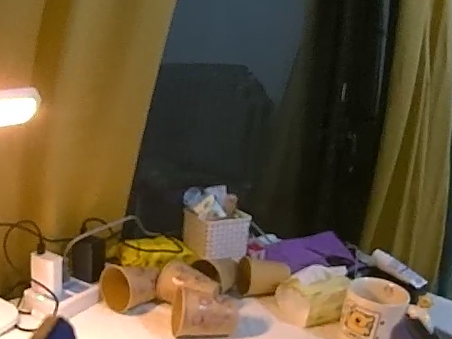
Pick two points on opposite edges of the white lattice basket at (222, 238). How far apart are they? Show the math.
Physical span ≈ 12.1 cm
Opposite edges: (183, 233), (248, 235)
Span in pixels = sqrt((248 - 183)^2 + (235 - 233)^2) = 65 px
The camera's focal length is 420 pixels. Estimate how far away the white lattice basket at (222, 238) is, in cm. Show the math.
Distance from the camera = focal length * physical span / span in pixels = 420 * 12.1 / 65 = 78.2 cm
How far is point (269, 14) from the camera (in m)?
1.18
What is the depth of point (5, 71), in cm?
47.9
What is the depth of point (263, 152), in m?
1.31
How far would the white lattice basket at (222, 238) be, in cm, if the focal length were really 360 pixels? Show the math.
Distance from the camera = focal length * physical span / span in pixels = 360 * 12.1 / 65 = 67.0 cm
